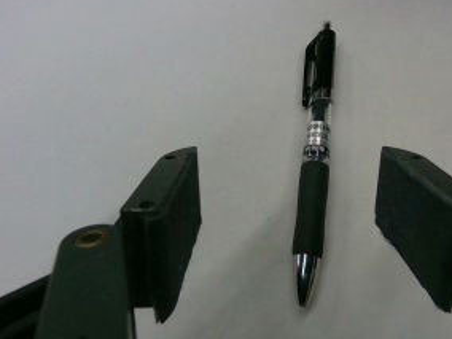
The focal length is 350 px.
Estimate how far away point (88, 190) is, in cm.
15.3
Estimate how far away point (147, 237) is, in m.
0.067
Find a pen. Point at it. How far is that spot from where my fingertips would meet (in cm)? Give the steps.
Where the fingertips would meet: pixel (290, 171), depth ≈ 11.4 cm
Pen: pixel (319, 66), depth ≈ 17.5 cm
Forward = object depth - fingertip depth = 17.5 - 11.4 = 6.1 cm
Right of the fingertips ≈ 2.0 cm
Down from the fingertips ≈ -4.9 cm
Total distance = sqrt(forward^2 + right^2 + down^2) = sqrt(6.1^2 + 2.0^2 + (-4.9)^2) = 8.1 cm
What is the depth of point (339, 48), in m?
0.196
